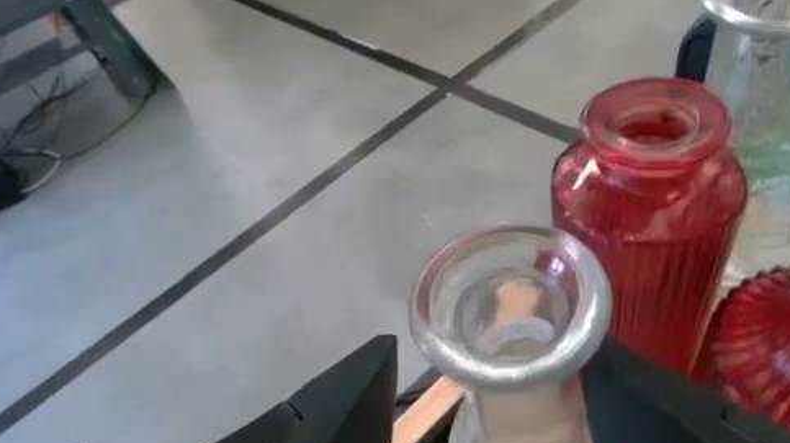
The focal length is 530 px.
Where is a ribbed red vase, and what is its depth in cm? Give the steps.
Position in the image: (650, 182)
Edges: (553, 195), (732, 239)
Apparent span = sqrt((732 - 553)^2 + (239 - 195)^2) = 184 px
Physical span: about 4.7 cm
Depth = focal length * physical span / apparent span = 530 * 4.7 / 184 = 13.5 cm
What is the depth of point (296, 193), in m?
1.815
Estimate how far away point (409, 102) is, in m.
2.031
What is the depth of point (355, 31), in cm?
246.9
